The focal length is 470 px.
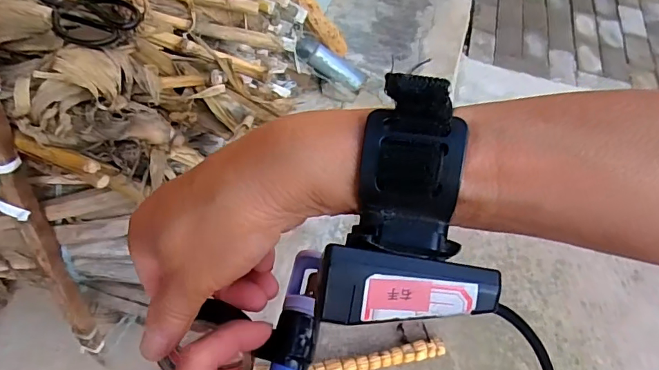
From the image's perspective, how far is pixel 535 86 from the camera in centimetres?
204.5

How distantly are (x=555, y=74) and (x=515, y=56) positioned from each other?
216 millimetres

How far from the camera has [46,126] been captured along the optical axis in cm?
58.0

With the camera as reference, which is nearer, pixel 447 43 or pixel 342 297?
pixel 342 297

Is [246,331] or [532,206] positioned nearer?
[532,206]

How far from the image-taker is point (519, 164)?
15.9 centimetres

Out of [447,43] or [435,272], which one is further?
[447,43]

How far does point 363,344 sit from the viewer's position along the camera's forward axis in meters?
1.274

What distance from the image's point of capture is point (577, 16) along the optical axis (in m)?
2.443

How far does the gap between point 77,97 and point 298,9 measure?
3.121 ft

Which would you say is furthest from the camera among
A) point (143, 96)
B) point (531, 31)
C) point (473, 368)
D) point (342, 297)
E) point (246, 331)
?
point (531, 31)

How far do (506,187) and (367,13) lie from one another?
2.055 m

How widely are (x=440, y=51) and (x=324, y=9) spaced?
0.530 meters

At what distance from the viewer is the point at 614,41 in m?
2.349

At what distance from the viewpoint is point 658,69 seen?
2213 millimetres

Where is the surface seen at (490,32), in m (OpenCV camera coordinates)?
(0.768, -0.728, 2.260)

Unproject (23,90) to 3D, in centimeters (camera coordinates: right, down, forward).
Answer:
(-35.9, -11.1, 55.7)

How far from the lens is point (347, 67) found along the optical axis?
172.3 cm

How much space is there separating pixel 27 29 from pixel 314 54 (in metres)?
1.187

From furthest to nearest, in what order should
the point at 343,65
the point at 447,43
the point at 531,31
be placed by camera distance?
the point at 531,31 > the point at 447,43 > the point at 343,65

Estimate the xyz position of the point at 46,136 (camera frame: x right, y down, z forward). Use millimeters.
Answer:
(-347, -60, 583)

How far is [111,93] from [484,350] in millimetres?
1161

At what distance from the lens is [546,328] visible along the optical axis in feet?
4.491
